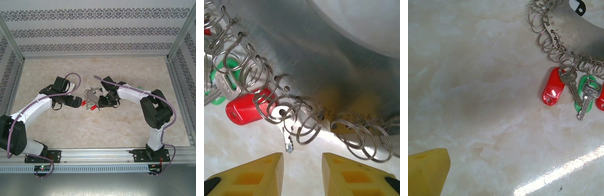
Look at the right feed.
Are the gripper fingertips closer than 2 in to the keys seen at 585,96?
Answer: No.
